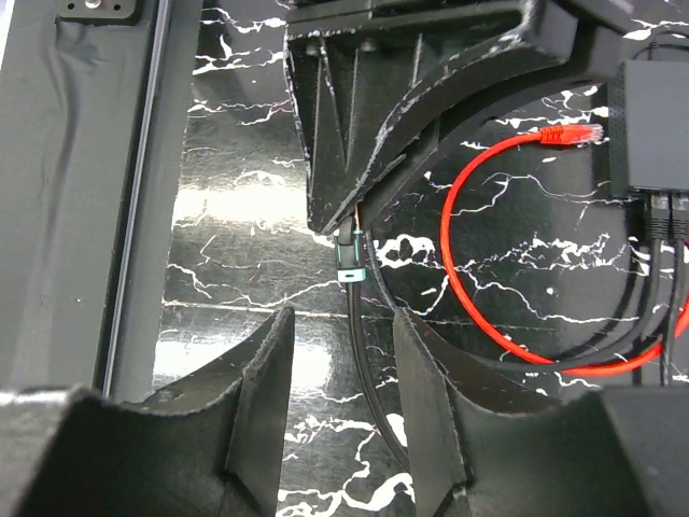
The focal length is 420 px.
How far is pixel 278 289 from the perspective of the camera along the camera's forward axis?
12.50 inches

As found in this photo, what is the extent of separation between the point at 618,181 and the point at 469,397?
1.017 feet

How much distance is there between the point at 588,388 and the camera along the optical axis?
0.298 m

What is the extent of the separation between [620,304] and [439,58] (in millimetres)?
268

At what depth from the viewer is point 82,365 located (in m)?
0.311

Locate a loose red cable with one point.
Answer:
[446,237]

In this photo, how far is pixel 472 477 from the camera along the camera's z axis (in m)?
0.059

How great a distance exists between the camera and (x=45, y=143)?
0.341 meters

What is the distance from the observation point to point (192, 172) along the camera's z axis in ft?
1.102

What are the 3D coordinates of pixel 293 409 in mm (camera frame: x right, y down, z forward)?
(-40, 105, 302)

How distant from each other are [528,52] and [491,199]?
0.235 m

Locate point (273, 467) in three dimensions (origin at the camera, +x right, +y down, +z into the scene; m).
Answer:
(-0.019, 0.052, 0.107)

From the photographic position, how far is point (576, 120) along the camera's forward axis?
13.06 inches

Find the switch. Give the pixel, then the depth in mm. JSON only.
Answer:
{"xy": [650, 117], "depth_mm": 303}

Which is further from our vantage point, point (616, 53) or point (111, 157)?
point (111, 157)

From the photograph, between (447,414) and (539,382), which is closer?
(447,414)

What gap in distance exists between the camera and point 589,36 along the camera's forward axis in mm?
113

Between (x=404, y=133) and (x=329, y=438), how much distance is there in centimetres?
23.3

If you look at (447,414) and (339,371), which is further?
(339,371)
